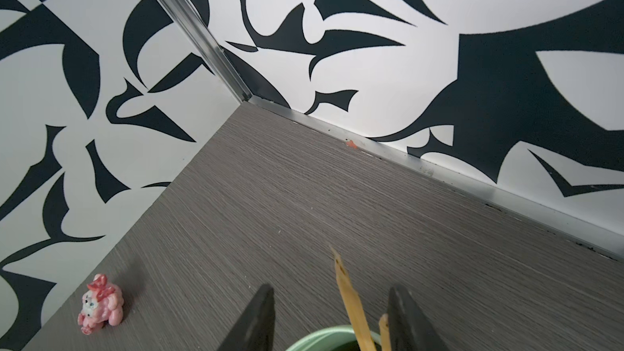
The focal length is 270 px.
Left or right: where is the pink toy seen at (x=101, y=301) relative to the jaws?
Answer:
Left.
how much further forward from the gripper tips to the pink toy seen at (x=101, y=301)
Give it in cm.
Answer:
~17.2 cm.
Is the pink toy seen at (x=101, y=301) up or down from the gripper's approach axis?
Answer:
Down.
